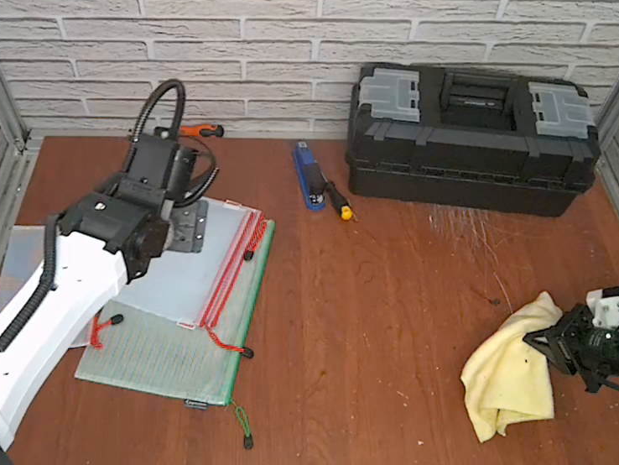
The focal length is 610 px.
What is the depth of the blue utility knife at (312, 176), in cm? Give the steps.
Real size ≈ 14.4 cm
Edges: (301, 140), (322, 212)
Size in the image = √((322 - 301)² + (212 - 140)²) = 75 px
Depth = focal length · real size / size in the image = 610 · 14.4 / 75 = 117.1 cm
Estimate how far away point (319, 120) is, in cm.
125.1
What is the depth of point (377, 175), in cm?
104.2
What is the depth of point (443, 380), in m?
0.914
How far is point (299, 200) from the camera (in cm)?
113.5
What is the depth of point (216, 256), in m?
1.044
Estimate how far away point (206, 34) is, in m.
1.095
